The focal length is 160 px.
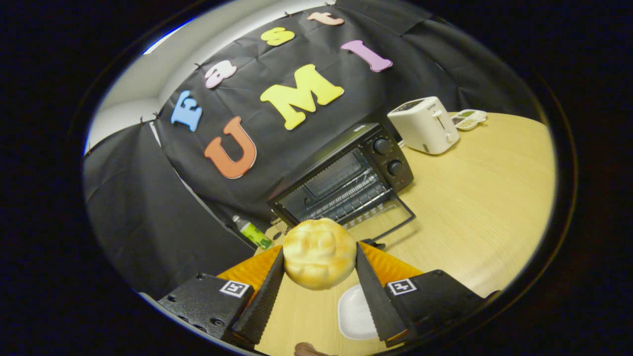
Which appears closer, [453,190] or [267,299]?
[267,299]

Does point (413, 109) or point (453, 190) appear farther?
point (413, 109)

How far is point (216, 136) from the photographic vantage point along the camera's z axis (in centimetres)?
76.3

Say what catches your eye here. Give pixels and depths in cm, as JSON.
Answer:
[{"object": "bun", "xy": [319, 253], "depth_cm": 11.8}]

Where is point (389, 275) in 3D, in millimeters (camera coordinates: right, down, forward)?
(43, 66, 79)

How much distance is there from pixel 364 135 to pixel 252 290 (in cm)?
33.0

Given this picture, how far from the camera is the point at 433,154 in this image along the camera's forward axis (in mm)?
370

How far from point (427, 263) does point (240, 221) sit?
59.2cm

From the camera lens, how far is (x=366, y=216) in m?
0.376

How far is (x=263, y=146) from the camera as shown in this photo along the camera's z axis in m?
0.748

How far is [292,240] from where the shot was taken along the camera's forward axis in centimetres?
13.2

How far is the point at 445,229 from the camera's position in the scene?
196 mm

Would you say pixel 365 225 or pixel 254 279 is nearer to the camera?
pixel 254 279

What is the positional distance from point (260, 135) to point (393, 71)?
80.6cm

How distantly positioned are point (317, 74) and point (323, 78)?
0.046 m

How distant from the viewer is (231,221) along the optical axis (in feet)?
2.854

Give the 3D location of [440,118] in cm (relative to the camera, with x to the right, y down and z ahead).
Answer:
(29.9, -18.7, 28.6)

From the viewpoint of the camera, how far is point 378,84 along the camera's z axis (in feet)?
1.984
